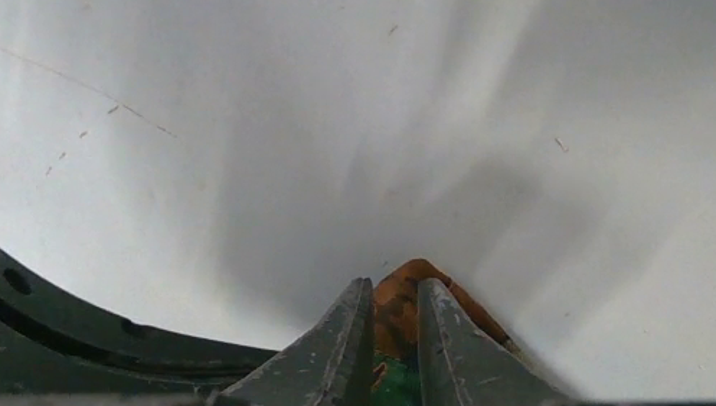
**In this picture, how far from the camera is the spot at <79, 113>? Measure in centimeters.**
24.5 cm

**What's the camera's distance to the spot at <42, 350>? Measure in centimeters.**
13.4 cm

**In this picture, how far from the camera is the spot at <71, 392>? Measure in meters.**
0.131 m

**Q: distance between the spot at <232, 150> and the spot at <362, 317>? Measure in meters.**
0.116 m

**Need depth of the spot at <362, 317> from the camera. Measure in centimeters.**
11.6 cm

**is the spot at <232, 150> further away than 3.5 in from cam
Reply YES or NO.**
YES

